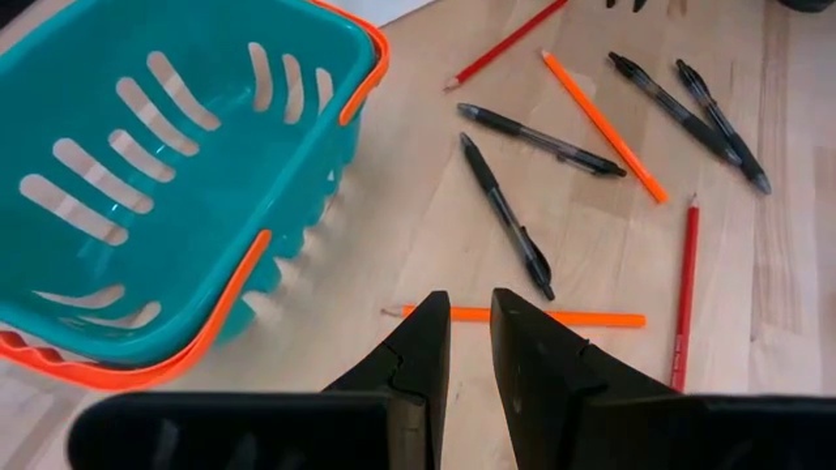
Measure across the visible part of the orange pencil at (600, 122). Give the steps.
Physical size: about 16.6 cm
Edges: (542, 50), (664, 200)
Size in pixels = sqrt((664 - 542)^2 + (200 - 50)^2) = 193 px
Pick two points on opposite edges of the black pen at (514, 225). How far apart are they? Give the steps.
Physical size: about 14.0 cm
Edges: (463, 133), (555, 297)
Size in pixels = sqrt((555 - 463)^2 + (297 - 133)^2) = 188 px
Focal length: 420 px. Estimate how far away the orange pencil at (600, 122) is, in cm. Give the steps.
Depth = focal length * physical size / size in pixels = 420 * 16.6 / 193 = 36.1 cm
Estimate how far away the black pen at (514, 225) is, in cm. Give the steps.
Depth = focal length * physical size / size in pixels = 420 * 14.0 / 188 = 31.3 cm
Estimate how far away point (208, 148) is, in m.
0.31
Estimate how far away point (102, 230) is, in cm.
27.3
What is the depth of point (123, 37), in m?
0.25
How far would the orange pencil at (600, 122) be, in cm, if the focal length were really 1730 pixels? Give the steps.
Depth = focal length * physical size / size in pixels = 1730 * 16.6 / 193 = 148.8 cm
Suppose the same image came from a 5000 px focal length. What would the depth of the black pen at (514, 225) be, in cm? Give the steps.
Depth = focal length * physical size / size in pixels = 5000 * 14.0 / 188 = 372.3 cm
